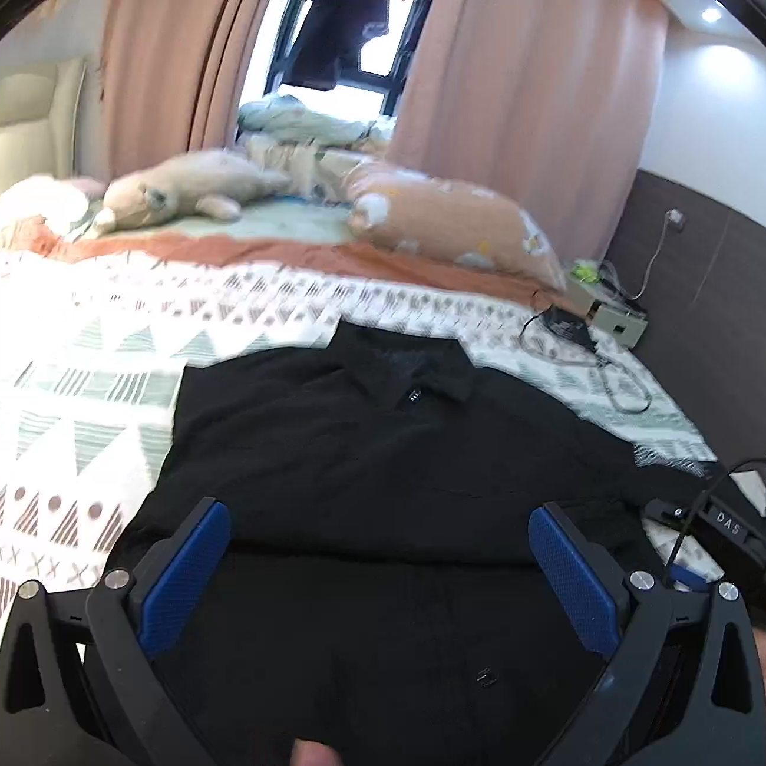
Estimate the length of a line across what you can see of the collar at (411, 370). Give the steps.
Physical size ≈ 17.3 cm
Endpoints: (331, 357), (472, 381)
Apparent size = √((472 − 331)² + (381 − 357)²) = 143 px
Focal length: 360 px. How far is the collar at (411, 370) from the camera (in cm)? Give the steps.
Distance = focal length × physical size ÷ apparent size = 360 × 17.3 ÷ 143 = 43.6 cm
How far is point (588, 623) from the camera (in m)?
0.064
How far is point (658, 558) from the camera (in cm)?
27.0
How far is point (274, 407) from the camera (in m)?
0.318
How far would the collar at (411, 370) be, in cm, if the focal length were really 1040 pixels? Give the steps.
Distance = focal length × physical size ÷ apparent size = 1040 × 17.3 ÷ 143 = 125.8 cm
